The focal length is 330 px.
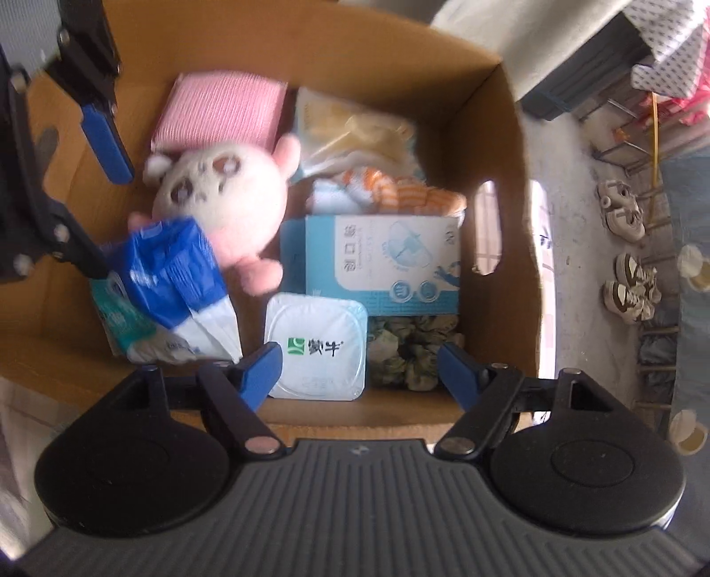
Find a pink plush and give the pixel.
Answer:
(222, 195)

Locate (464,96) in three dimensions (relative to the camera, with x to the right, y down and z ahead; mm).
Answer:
(100, -177, 256)

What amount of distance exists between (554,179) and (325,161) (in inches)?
37.97

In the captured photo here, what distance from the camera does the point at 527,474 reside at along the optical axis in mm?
52

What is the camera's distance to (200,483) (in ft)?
0.16

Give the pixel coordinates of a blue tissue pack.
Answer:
(169, 271)

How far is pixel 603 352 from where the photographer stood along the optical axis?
2.727 ft

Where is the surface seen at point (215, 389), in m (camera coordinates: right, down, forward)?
(-0.041, 0.029, 0.086)

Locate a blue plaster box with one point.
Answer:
[382, 262]

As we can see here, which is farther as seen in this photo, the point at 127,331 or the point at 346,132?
the point at 346,132

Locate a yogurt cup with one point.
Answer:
(317, 351)

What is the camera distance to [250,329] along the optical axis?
22.4 centimetres

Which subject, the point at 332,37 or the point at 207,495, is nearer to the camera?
the point at 207,495

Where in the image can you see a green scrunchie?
[413,351]

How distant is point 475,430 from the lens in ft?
0.23

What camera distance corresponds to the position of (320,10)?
7.04 inches

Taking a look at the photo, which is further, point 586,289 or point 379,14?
point 586,289

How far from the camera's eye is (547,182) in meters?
0.88

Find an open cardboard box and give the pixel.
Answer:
[502,133]

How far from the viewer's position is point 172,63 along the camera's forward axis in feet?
0.69

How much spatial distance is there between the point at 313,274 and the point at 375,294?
4.2 centimetres

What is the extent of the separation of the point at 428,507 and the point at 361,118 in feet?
0.94

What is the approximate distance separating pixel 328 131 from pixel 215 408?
23.2 centimetres
